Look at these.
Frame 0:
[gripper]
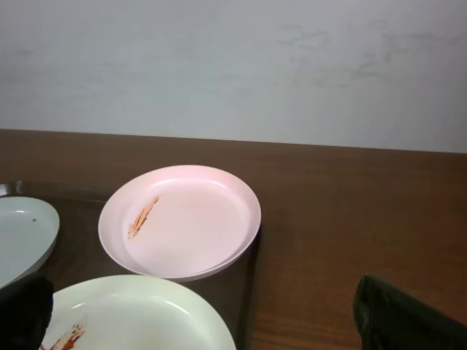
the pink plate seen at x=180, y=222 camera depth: 397 mm
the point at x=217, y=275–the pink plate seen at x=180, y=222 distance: 99 mm
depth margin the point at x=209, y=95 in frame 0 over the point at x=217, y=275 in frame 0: 279 mm
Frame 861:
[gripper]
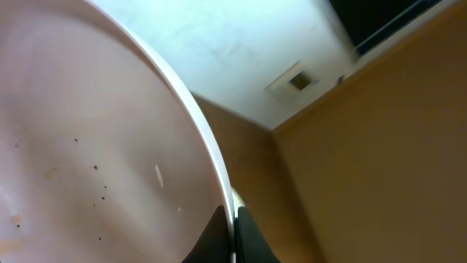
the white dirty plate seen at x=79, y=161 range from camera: 123 mm
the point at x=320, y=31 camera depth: 602 mm
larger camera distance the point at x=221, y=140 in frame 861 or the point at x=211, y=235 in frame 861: the point at x=221, y=140 in frame 861
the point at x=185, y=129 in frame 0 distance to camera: 647 mm
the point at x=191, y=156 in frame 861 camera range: 96 mm
